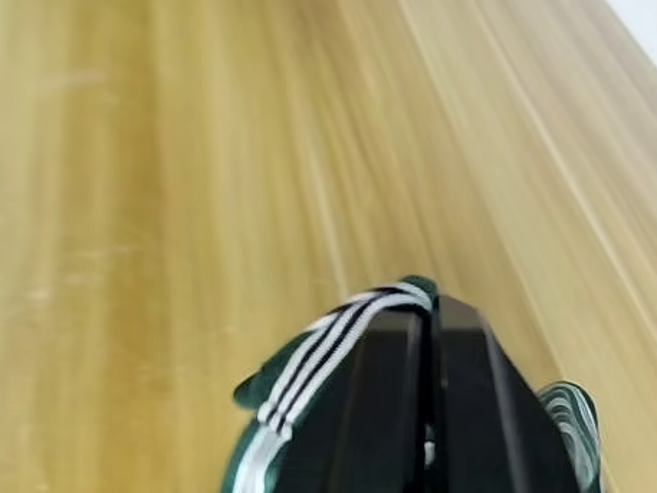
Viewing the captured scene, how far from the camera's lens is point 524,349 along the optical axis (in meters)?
0.26

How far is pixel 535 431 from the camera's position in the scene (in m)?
0.06

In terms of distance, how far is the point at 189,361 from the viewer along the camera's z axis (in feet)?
0.64

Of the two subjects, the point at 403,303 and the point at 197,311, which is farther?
the point at 197,311

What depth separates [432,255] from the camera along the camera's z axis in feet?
0.91

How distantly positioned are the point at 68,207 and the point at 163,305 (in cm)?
6.2

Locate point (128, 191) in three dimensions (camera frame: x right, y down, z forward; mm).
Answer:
(-97, -26, 233)

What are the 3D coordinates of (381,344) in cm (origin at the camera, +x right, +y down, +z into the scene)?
(0.9, 1.7, 7.3)

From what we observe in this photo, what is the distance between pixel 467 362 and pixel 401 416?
1.4cm

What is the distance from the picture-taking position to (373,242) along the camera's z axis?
267 millimetres

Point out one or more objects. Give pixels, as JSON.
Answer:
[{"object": "striped fabric", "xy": [286, 370]}]

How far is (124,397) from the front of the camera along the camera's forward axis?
17.9cm

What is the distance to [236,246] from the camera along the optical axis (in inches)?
9.33

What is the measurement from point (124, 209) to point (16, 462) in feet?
0.38

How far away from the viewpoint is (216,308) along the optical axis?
8.46 inches

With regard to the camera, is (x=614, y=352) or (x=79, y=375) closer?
(x=79, y=375)

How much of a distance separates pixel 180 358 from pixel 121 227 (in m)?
0.07

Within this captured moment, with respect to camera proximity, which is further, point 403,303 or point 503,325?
point 503,325
